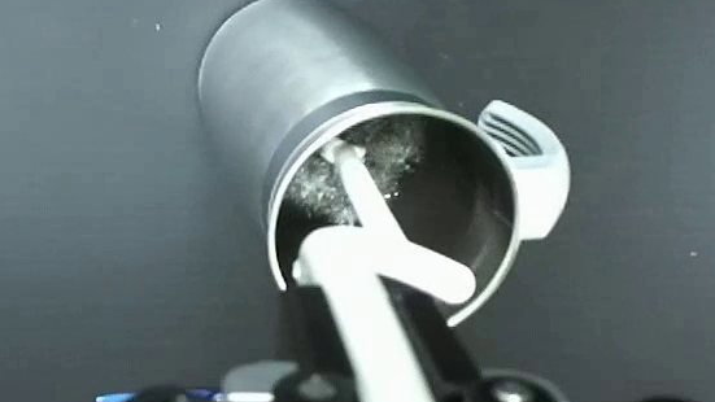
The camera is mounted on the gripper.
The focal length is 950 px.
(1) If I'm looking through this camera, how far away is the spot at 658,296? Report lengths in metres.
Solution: 0.630 m
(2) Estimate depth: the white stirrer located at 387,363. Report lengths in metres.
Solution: 0.143 m
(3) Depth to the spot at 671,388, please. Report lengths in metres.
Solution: 0.657 m
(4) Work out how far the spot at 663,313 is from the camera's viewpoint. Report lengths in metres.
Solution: 0.636 m
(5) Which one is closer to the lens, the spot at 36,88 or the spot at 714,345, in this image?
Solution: the spot at 36,88
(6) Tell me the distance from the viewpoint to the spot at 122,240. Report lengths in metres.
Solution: 0.538 m
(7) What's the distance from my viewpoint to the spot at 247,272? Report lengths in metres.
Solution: 0.562 m
